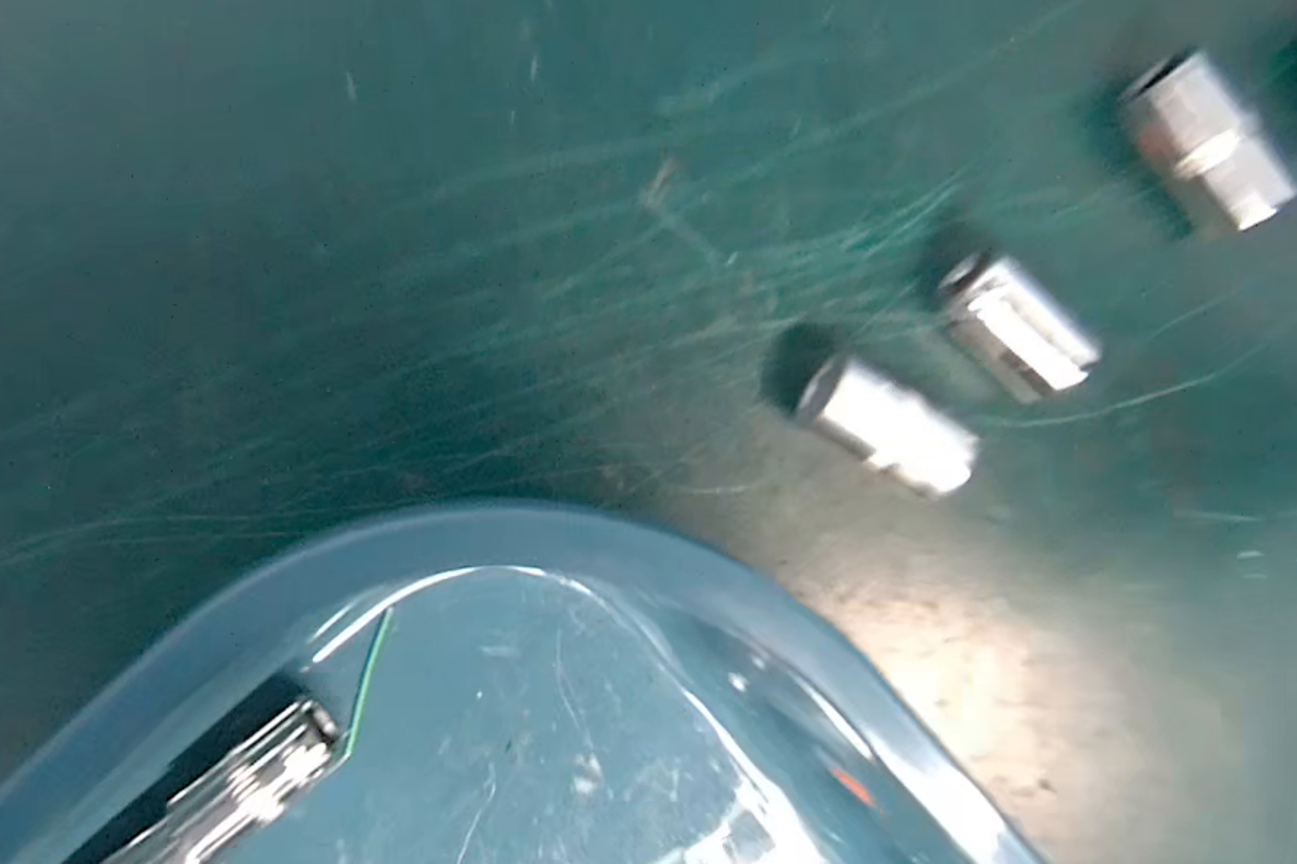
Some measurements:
Estimate the physical length of the outer socket located at x=1205, y=146 from the picture. Report lengths in cm. No need to be exact.
3
